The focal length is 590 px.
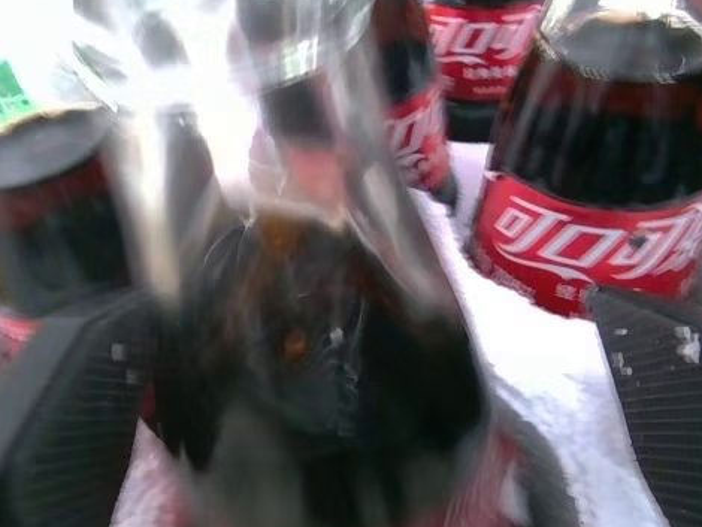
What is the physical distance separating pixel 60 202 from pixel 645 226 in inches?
4.65

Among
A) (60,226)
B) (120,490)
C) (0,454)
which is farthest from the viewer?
(60,226)

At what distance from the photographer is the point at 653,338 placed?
86 mm

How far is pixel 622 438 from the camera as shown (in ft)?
0.36

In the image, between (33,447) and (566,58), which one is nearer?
(33,447)

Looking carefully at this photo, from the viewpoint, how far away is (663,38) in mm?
116

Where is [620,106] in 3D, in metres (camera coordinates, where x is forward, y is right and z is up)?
(0.117, 0.053, 0.031)

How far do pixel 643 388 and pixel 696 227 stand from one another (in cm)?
6.0

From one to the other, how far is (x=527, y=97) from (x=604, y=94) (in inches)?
0.67

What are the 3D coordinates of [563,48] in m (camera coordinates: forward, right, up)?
(0.122, 0.043, 0.044)

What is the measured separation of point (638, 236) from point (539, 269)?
0.073ft

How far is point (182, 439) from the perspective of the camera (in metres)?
0.09

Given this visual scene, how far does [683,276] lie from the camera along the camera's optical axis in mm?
137

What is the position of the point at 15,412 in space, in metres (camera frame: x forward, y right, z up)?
(0.060, -0.035, -0.016)

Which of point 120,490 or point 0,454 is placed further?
point 120,490

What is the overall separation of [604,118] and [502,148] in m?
0.03

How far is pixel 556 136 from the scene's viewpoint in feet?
0.41

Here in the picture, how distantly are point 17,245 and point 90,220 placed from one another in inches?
0.65

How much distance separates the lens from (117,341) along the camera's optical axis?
78mm

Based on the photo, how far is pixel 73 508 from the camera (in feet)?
0.22

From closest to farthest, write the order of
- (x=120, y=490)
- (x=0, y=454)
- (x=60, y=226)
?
(x=0, y=454) → (x=120, y=490) → (x=60, y=226)

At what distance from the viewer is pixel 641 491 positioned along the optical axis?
4.03 inches
